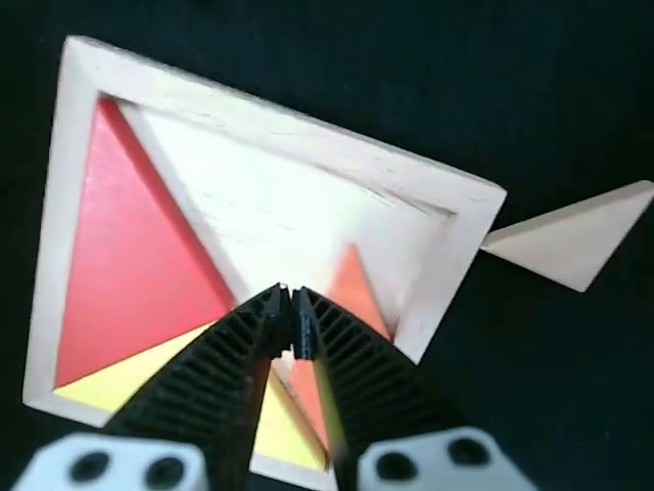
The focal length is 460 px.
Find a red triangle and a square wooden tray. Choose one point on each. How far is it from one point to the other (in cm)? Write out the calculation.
Red triangle: pixel (133, 257), depth ≈ 14.1 cm
Square wooden tray: pixel (286, 136), depth ≈ 12.7 cm
Offset across the image ≈ 5.9 cm
Depth offset = 14.1 - 12.7 = 1.4 cm
Distance = √(offset across the image² + depth offset²) = √(5.9² + 1.4²) = 6.1 cm
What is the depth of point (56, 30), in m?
0.120
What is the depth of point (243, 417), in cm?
9.1
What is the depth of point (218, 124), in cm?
12.7
